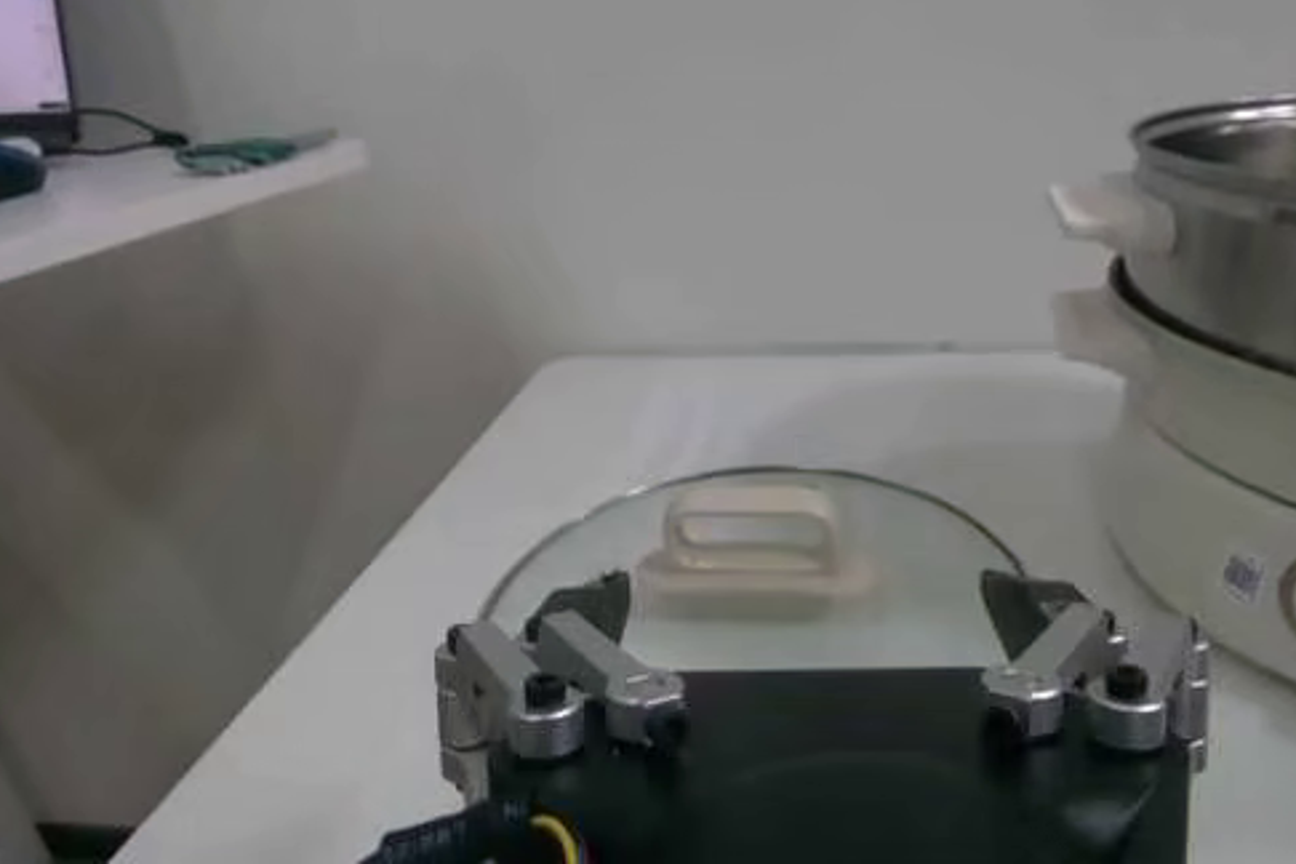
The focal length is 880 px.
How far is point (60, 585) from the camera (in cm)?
100.8
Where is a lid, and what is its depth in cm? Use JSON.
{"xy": [798, 569], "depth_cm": 42.9}
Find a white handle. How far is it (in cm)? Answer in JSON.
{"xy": [1108, 214], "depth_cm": 38.5}
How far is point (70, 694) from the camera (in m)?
1.082
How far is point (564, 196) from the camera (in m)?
0.754
